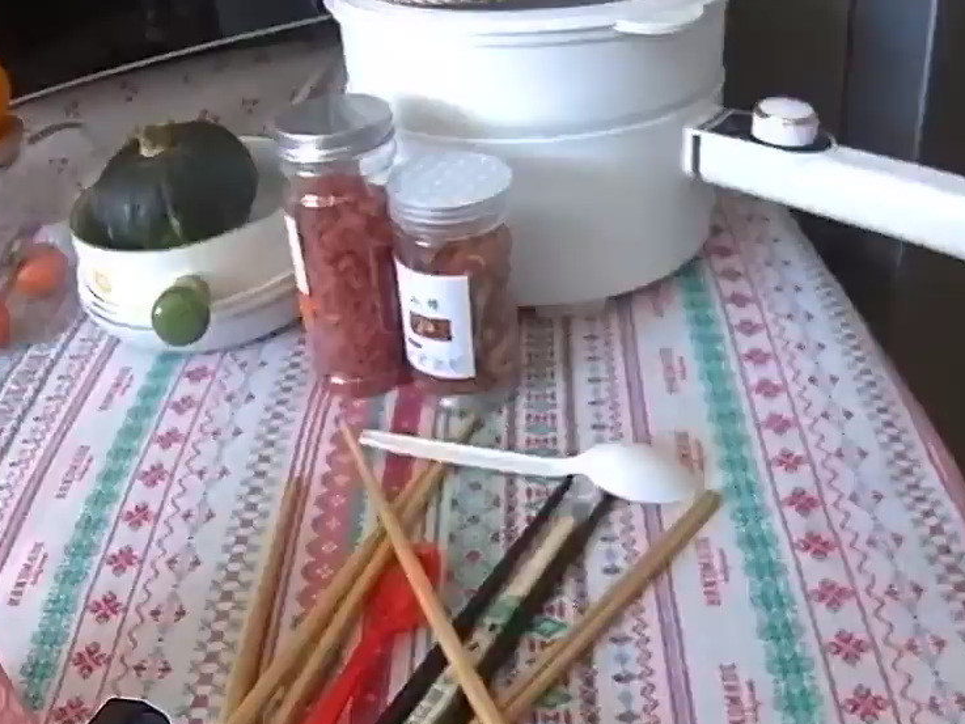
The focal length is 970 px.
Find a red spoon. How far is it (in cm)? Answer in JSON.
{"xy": [393, 610], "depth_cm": 38.3}
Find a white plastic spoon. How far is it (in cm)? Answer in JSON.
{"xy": [626, 468], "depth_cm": 43.9}
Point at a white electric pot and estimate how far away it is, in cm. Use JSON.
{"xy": [589, 84], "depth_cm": 46.6}
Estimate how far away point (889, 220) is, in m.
0.47
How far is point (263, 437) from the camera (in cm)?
47.4
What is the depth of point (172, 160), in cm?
50.2
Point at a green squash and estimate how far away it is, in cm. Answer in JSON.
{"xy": [182, 185], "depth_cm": 49.9}
